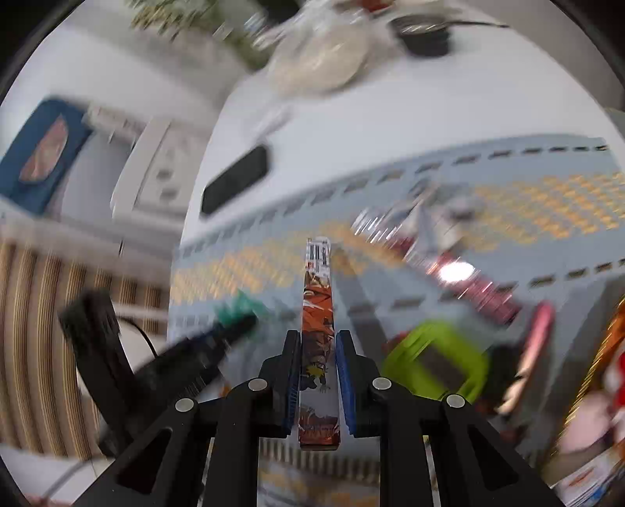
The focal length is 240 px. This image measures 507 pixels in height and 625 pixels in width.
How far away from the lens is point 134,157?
0.411 metres

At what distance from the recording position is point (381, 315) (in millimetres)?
195

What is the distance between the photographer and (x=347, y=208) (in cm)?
23.7

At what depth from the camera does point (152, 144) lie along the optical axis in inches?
17.68

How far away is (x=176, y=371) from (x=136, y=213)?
1.480 feet

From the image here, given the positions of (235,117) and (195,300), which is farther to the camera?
(235,117)

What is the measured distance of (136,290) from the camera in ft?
3.873

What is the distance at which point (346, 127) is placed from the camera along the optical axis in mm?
268

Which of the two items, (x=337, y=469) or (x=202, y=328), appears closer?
(x=337, y=469)

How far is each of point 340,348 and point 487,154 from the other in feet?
0.734

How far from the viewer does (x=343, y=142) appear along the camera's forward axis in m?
0.264

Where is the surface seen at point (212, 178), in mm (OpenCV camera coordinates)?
(-204, -194, 421)

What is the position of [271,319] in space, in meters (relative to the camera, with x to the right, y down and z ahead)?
(-0.048, 0.048, 0.255)

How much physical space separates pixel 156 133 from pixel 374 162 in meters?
0.598

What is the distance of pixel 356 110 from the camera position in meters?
0.267

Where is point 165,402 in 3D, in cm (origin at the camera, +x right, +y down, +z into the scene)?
(-9.8, 8.3, 11.9)

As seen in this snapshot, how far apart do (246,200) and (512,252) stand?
0.334 m

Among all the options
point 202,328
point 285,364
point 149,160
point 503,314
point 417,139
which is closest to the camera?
point 285,364

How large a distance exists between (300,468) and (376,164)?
1.088 ft

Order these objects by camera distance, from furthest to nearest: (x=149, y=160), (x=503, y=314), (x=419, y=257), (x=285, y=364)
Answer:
(x=149, y=160)
(x=419, y=257)
(x=503, y=314)
(x=285, y=364)

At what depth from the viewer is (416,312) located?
18.0 cm
